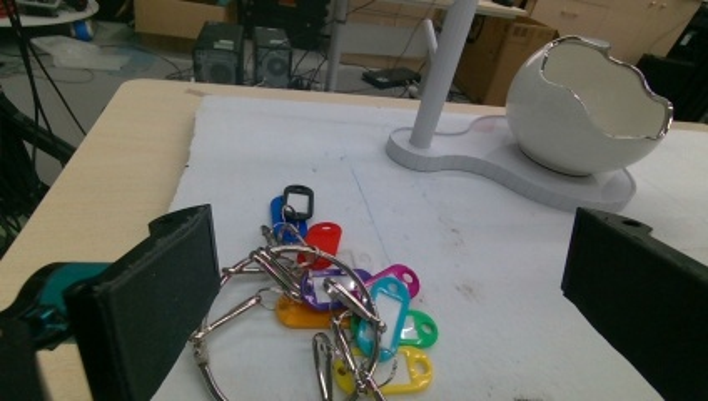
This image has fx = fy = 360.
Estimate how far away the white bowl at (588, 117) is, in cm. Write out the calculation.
Physical span ≈ 12.7 cm
Edges: (525, 63), (637, 160)
Span in pixels = √((637 - 525)² + (160 - 63)²) = 148 px
Depth = focal length × physical span / span in pixels = 360 × 12.7 / 148 = 30.9 cm
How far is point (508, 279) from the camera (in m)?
0.241
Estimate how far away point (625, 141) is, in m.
0.291
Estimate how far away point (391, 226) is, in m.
0.263
